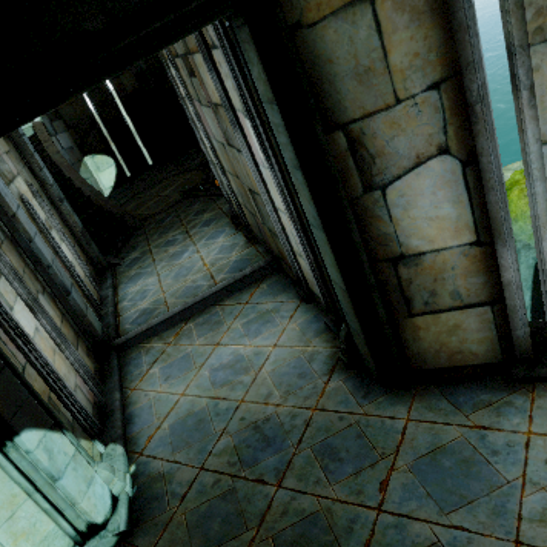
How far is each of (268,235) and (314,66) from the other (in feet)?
14.2

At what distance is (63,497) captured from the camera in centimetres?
420

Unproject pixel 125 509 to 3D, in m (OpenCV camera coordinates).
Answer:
(-1.50, 2.38, 4.66)

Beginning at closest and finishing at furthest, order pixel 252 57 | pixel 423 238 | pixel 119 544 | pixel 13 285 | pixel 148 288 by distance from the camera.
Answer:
pixel 252 57, pixel 423 238, pixel 119 544, pixel 13 285, pixel 148 288

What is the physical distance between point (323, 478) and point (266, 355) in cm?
205

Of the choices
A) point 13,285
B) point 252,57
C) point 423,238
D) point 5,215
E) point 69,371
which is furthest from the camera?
point 5,215

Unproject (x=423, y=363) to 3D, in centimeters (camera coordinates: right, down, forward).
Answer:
(137, 86, 478)

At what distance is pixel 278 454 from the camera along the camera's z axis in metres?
4.78

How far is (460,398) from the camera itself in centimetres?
463

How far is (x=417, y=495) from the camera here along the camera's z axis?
3.96 meters

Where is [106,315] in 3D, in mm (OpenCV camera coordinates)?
(-3087, 790, 8677)

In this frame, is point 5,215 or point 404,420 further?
point 5,215

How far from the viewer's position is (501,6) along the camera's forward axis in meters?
3.17

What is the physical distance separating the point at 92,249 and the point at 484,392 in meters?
8.39

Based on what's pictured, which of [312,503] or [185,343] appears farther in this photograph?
[185,343]

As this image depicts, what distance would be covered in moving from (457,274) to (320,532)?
2364 millimetres

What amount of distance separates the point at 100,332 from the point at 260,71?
203 inches

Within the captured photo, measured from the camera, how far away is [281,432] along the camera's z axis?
5.00m

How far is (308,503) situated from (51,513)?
233 cm

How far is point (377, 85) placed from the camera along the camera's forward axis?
3536mm

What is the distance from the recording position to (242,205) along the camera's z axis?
8752 millimetres

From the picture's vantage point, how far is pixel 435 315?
14.7ft

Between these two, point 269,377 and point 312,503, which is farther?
point 269,377
